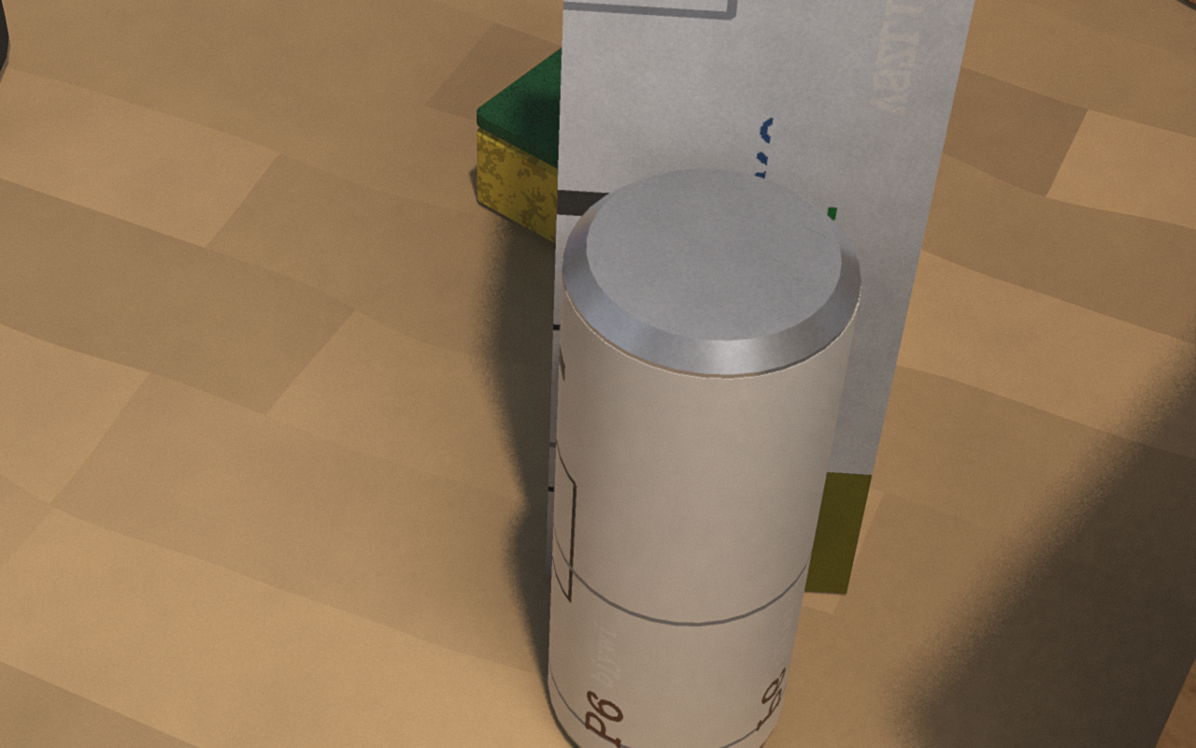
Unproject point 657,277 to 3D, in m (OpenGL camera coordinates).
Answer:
(0.010, 0.017, -0.329)

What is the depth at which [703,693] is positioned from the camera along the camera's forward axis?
0.386m

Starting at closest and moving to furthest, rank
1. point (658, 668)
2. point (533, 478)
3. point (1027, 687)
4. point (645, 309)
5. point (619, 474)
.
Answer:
point (645, 309), point (619, 474), point (658, 668), point (1027, 687), point (533, 478)

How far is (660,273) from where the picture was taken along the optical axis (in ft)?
1.081

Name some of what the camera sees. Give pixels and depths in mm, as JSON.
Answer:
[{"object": "can", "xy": [691, 454], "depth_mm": 333}]

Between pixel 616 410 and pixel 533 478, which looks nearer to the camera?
pixel 616 410

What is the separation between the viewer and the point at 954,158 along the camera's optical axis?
0.568 m

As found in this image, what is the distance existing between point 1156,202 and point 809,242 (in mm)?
255

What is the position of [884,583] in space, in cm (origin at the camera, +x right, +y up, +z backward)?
(6.8, -5.0, -45.4)

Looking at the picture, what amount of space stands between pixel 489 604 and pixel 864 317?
0.390ft

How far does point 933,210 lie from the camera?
1.806 feet

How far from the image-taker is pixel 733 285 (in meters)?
0.328

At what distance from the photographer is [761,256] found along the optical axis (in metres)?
0.334

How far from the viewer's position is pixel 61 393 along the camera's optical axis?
487mm

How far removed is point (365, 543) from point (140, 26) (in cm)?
22.4

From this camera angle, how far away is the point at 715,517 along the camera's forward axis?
0.345m

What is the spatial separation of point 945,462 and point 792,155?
0.490 ft

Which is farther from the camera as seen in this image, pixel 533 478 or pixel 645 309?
pixel 533 478
